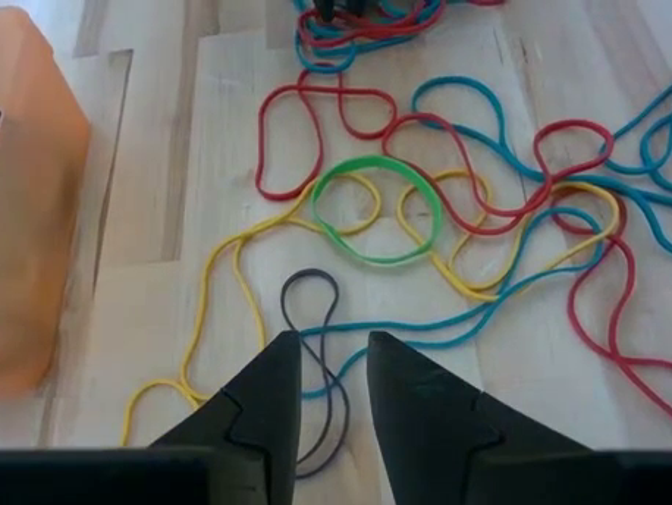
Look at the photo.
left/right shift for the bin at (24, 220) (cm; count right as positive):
-13.0
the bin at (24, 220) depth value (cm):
21.0
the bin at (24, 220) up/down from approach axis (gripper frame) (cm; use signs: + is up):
+0.4
